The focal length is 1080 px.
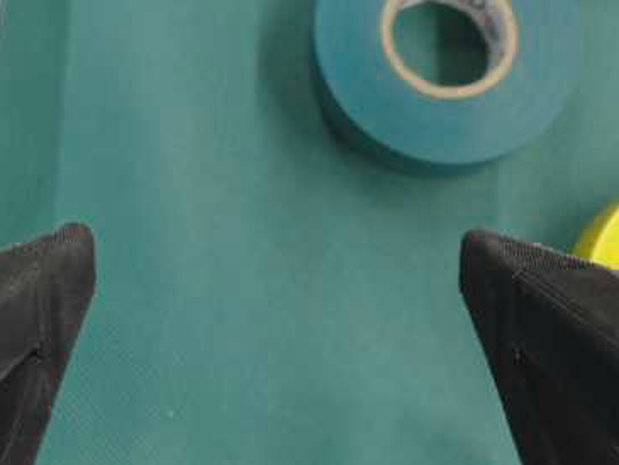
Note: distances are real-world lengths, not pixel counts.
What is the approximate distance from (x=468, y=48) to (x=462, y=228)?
0.051 metres

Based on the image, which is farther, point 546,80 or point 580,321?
point 546,80

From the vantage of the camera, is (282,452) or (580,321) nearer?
(580,321)

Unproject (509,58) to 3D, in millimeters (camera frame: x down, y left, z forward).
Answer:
(-46, -52, 285)

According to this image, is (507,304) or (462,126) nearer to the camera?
(507,304)

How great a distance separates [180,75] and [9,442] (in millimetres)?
170

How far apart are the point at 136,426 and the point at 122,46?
0.101 m

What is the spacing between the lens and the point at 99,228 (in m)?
0.279

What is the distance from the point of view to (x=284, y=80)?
29.4 centimetres

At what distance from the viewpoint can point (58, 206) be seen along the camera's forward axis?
278 millimetres

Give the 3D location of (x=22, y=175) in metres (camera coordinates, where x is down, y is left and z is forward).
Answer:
(-0.015, 0.075, 0.278)

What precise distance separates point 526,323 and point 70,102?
0.582 feet

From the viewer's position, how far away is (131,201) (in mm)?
281

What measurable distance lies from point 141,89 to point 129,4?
2.4cm

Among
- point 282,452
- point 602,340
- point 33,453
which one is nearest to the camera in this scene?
point 602,340

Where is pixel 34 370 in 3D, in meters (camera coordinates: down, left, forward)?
(0.018, 0.037, 0.143)

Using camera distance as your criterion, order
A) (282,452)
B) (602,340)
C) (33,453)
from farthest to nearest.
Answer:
(282,452) > (33,453) > (602,340)

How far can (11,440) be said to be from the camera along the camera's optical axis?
5.29 inches

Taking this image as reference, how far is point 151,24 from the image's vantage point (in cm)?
29.1

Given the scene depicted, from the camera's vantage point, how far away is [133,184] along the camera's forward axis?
28.2 centimetres

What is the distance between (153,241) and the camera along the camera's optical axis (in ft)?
0.920

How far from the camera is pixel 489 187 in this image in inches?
11.68

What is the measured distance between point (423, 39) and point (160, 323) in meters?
0.107
